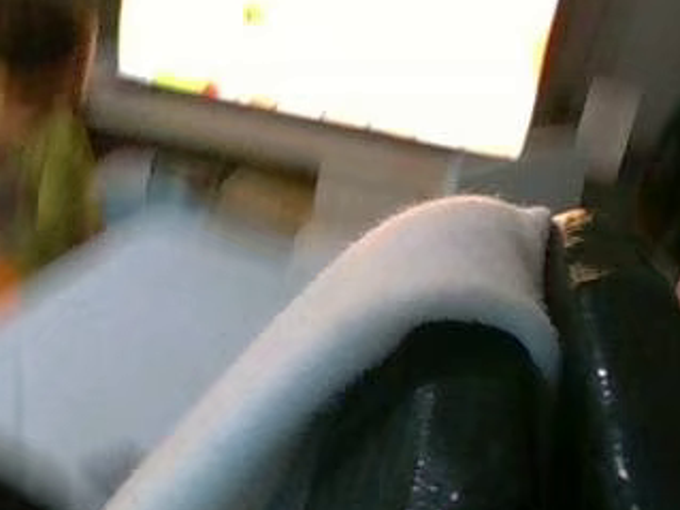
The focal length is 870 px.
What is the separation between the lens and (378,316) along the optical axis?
68 millimetres

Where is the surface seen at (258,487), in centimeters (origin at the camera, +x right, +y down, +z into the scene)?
(-0.6, 1.8, 7.0)

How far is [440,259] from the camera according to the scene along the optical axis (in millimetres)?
72

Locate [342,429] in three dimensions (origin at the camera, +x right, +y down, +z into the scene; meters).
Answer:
(0.000, 0.013, 0.066)

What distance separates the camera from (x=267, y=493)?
0.071 metres

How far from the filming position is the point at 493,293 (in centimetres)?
6.8

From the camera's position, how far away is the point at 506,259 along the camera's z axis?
0.075m

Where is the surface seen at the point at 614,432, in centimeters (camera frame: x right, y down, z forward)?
(1.9, 1.2, 6.0)

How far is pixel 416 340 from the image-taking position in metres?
0.067

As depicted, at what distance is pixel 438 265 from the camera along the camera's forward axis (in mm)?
71

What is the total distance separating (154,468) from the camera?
7.5 centimetres

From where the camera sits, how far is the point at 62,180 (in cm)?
141.4
